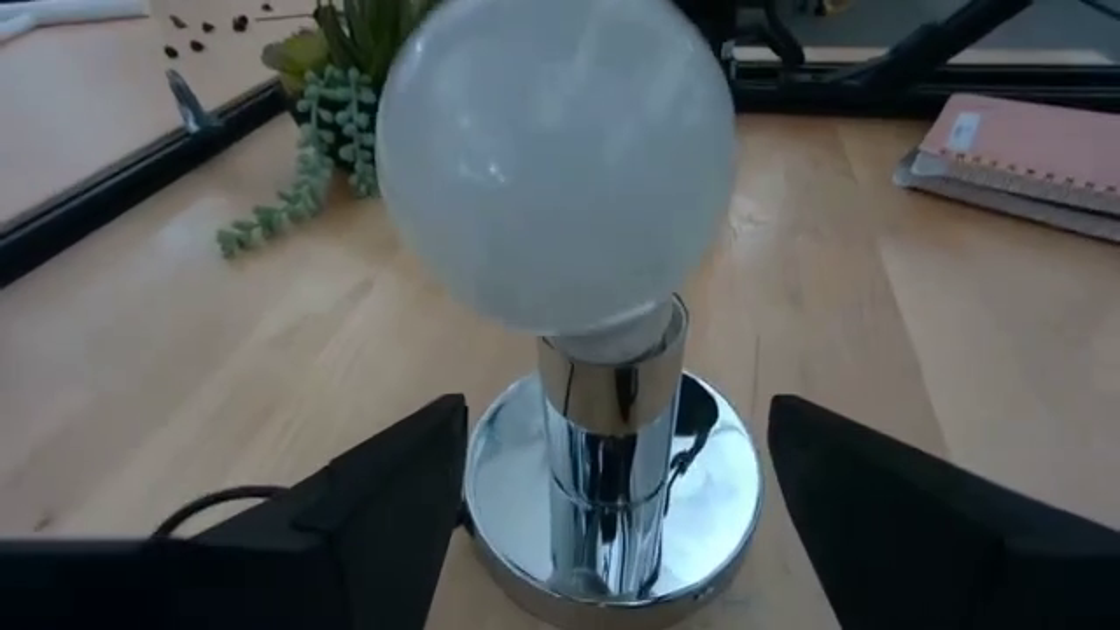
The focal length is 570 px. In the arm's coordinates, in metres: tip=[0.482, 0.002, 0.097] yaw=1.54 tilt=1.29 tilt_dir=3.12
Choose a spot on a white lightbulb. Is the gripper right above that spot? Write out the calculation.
White lightbulb: pixel (557, 112)
Spot straight below the gripper: (617, 418)
Error right in the image ≈ -0.010 m
Error up in the image ≈ 0.010 m
Image right, in the arm's axes = (cos(yaw), sin(yaw)) = (cos(1.54), sin(1.54)) = (0.031, 1.000)
Image up, in the arm's axes = (-sin(yaw), cos(yaw)) = (-1.000, 0.031)
Move = error right * image right + error up * image up = -0.010 * (0.031, 1.000) + 0.010 * (-1.000, 0.031) = (-0.010, -0.010) m
Target = tip + move = (0.482, 0.002) + (-0.010, -0.010) = (0.472, -0.008) m
Length of the move = sqrt((-0.010)^2 + (-0.010)^2) = 0.014 m
Lined up (within 0.02 m)? 0.014 < 0.02, so yes
